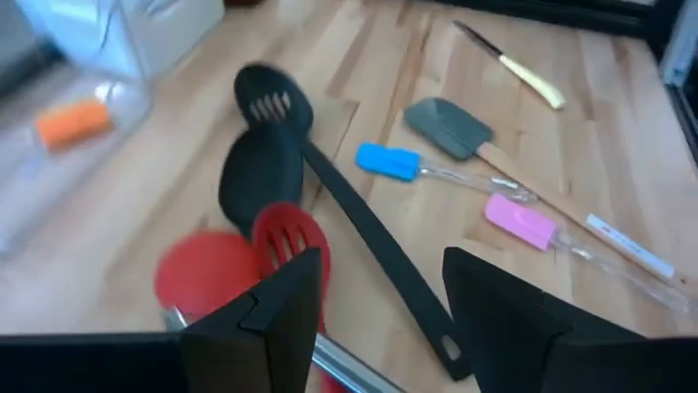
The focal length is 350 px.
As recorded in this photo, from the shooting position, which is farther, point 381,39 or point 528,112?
point 381,39

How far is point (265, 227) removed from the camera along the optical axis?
27.5 centimetres

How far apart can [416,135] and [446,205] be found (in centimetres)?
9.1

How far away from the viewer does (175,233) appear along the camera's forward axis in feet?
0.956

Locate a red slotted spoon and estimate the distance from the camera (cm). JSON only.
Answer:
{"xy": [290, 231], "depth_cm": 28.2}

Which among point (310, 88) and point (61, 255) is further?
point (310, 88)

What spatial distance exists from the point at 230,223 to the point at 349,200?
0.326 ft

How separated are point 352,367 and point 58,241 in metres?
0.256

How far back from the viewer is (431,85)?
0.423 meters

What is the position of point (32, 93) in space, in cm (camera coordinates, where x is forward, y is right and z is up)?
(38.2, -34.9, 11.6)

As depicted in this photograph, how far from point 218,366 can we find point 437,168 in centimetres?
32.3

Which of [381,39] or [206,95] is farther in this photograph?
[381,39]

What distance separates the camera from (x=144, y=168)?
33.0 cm

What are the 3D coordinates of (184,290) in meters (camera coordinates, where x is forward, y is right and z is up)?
(0.237, -0.113, -0.062)

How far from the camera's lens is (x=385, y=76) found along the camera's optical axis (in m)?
0.430

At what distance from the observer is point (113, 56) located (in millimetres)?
387

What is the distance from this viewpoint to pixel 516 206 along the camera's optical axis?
316 millimetres

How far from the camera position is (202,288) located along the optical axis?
233mm

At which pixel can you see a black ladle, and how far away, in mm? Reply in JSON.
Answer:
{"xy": [260, 179], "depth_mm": 303}
